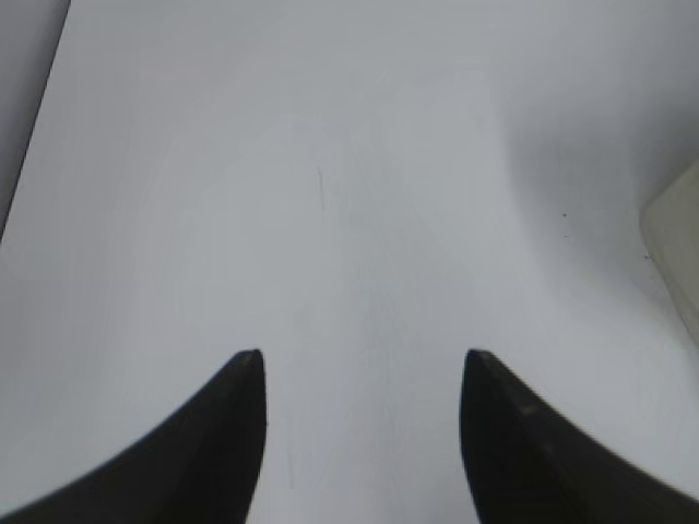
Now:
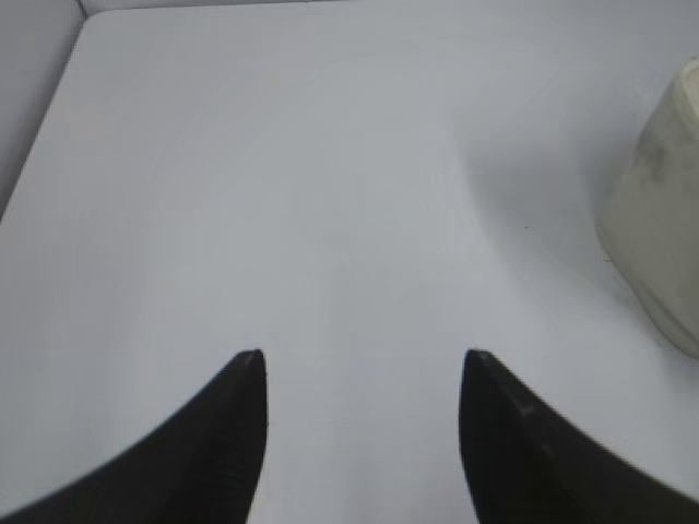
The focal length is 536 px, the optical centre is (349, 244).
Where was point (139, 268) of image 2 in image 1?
[159, 241]
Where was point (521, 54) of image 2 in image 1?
out of view
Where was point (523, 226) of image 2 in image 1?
[561, 212]
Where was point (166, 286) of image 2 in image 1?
[187, 264]
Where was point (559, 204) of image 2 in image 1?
[603, 187]
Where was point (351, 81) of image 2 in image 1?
[384, 20]
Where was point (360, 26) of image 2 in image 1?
out of view
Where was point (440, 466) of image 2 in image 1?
[454, 469]
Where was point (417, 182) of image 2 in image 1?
[451, 154]
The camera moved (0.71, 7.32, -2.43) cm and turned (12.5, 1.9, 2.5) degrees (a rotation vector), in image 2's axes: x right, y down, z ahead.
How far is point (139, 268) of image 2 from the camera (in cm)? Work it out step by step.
Same point in image 1: (159, 241)
Lens distortion: small
Without the rotation = (159, 241) rotated by (-12.5, -1.9, -2.5) degrees = (136, 370)
Shift in y = 370 - 268 = 102 px
Pixels from centre = 370 - 244 = 126 px
Depth = (focal length * move down - pixels from centre * move ahead) / shift = (536 * 7.32 - 126 * (-2.43)) / 102 = (3923.52 - (-306.18)) / 102 = 4229.7 / 102 = 41.5 cm
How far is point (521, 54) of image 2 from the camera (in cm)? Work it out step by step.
Same point in image 1: out of view, so can't triangulate
Depth by eye ≈ 57.4 cm
